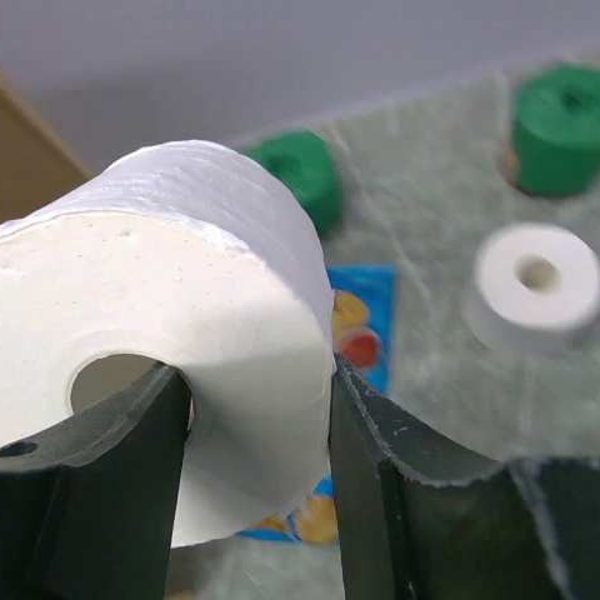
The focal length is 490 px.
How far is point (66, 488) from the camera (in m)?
0.060
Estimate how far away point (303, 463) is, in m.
0.145
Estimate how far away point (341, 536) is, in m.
0.115
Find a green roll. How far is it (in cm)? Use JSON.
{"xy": [578, 113], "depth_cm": 50.2}
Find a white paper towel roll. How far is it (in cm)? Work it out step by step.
Location: (539, 290)
Endpoints: (529, 352), (544, 225)
Apparent size = √((544 - 529)² + (352 - 225)²) = 128 px
Actual size ≈ 13.0 cm
Depth = focal length × actual size / apparent size = 490 × 13.0 / 128 = 49.8 cm
